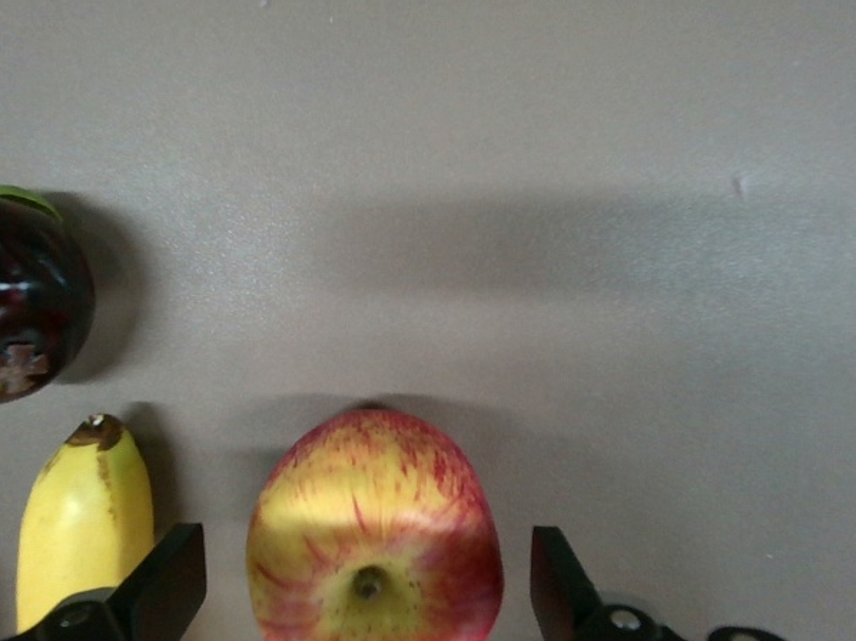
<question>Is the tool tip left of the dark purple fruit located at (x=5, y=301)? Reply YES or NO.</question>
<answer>NO.</answer>
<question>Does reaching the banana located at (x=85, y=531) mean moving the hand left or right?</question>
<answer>Left.</answer>
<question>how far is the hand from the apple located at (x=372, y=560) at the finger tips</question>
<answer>3.3 centimetres.</answer>
